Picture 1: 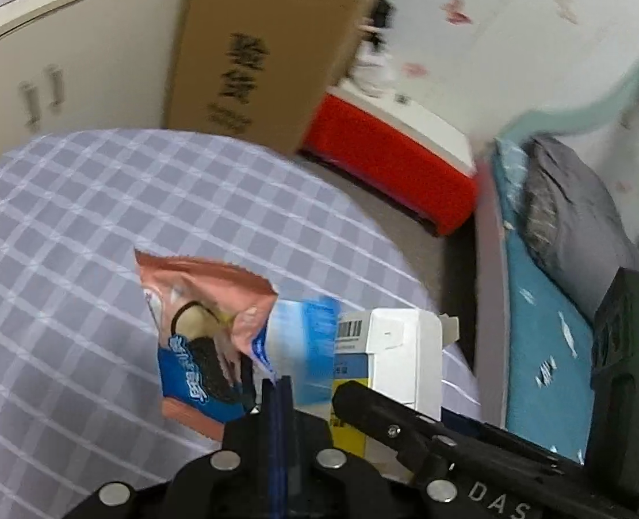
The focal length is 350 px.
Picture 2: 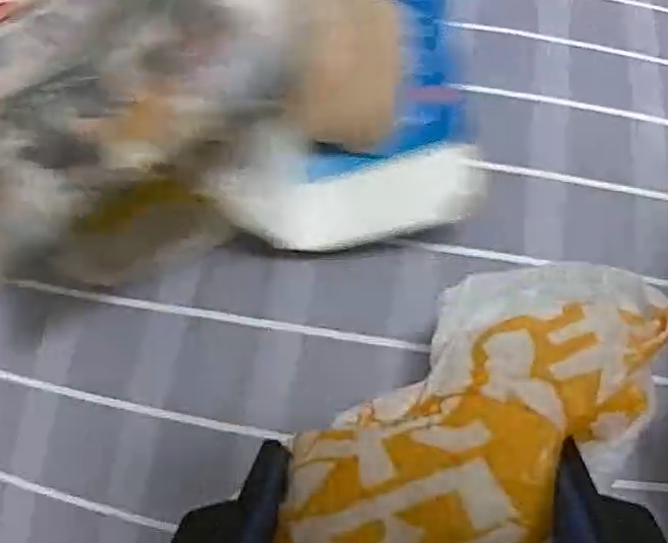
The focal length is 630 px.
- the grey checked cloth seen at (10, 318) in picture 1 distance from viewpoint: 0.20 m
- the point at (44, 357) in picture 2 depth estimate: 0.20 m
